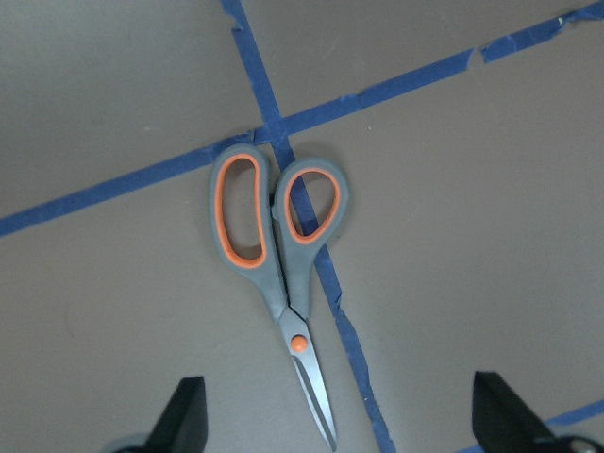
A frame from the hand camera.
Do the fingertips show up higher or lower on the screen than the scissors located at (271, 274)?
The fingertips are lower in the photo.
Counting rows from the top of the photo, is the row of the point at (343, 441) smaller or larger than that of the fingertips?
The row number is larger for the point at (343, 441).
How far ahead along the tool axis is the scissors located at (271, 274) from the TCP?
Approx. 0.092 m.
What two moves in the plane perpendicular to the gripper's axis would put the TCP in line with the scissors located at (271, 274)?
It's 0.031 m to the left and 0.021 m up in the gripper's frame.
